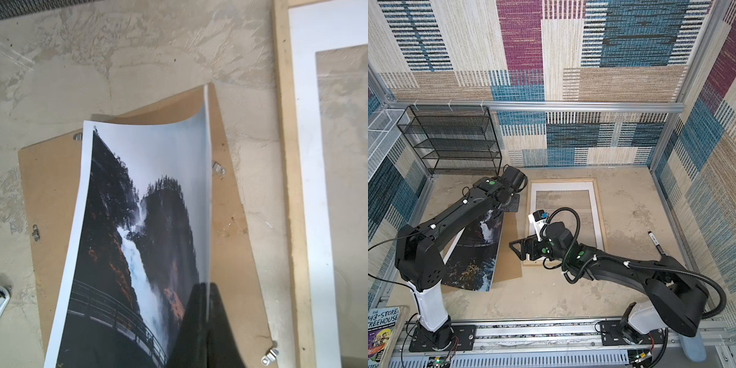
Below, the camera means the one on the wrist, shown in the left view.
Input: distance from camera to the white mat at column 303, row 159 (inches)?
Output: Maybe 8.4 in.
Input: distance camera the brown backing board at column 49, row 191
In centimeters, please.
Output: Roughly 31.2 cm from the viewpoint.
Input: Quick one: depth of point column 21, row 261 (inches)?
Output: It's 12.8 in away.
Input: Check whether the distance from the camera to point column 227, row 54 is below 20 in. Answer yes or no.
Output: yes
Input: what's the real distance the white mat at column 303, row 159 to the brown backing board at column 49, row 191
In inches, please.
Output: Somewhere around 13.3 in.
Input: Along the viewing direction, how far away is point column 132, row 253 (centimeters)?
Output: 27.0 cm, roughly.
